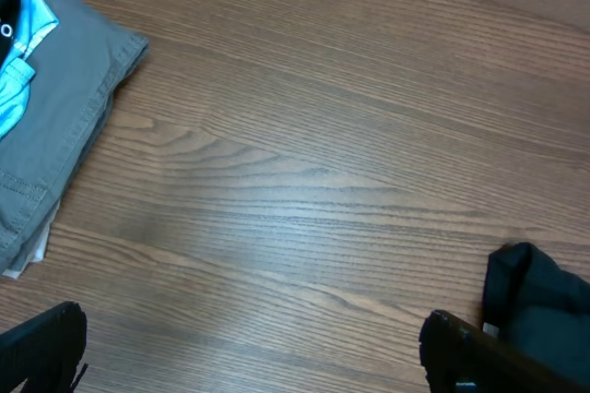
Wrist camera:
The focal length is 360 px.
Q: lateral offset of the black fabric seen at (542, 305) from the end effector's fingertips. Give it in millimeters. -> 289 mm right or so.
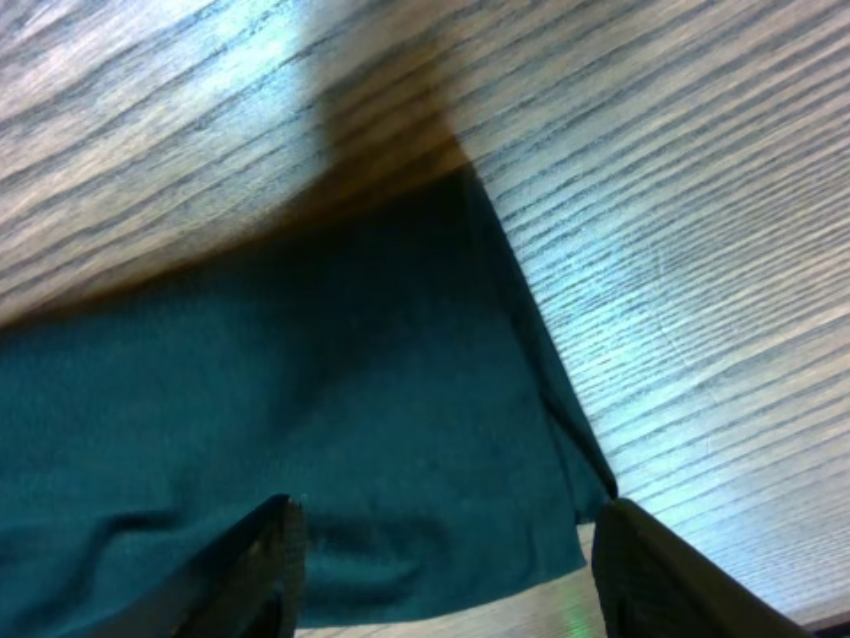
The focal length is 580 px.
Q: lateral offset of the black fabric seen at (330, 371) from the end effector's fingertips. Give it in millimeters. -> 33 mm left or so.
